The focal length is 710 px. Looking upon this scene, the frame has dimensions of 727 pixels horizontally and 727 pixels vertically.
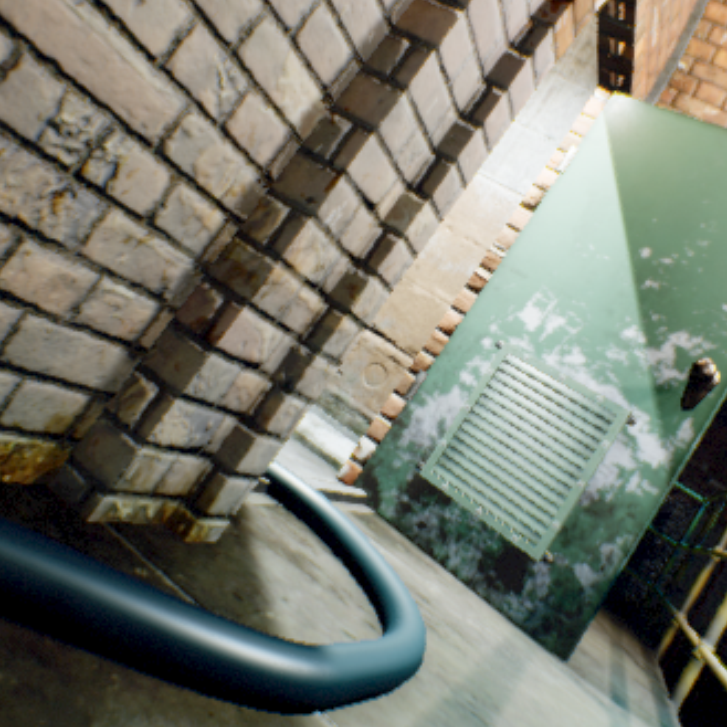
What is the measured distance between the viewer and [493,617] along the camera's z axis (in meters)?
2.45

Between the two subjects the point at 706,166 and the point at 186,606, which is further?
the point at 706,166

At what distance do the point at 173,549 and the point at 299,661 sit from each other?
412 millimetres

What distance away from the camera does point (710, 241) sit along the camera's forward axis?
102 inches

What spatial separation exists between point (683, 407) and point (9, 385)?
214cm

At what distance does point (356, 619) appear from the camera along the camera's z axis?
5.26 ft

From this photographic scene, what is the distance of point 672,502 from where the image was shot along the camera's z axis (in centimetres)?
866

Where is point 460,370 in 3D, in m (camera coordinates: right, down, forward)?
(0.42, 0.02, 2.95)

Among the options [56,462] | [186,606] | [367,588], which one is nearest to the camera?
[186,606]

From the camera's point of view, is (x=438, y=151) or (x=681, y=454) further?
(x=681, y=454)

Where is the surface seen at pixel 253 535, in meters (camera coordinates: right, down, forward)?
(-0.24, 0.39, 1.72)

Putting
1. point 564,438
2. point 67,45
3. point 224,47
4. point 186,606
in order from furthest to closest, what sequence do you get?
1. point 564,438
2. point 224,47
3. point 186,606
4. point 67,45

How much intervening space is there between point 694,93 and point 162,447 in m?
3.19

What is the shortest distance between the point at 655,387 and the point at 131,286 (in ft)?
6.58

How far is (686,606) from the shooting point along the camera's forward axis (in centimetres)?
420

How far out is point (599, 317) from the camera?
2728mm

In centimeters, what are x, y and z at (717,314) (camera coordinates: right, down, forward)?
(134, -19, 251)

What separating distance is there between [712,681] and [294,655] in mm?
8778

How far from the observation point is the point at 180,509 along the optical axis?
1.46m

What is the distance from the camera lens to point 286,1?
3.54 feet

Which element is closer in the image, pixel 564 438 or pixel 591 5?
pixel 591 5

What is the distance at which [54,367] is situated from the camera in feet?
3.81

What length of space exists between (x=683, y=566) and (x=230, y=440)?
4.98 m
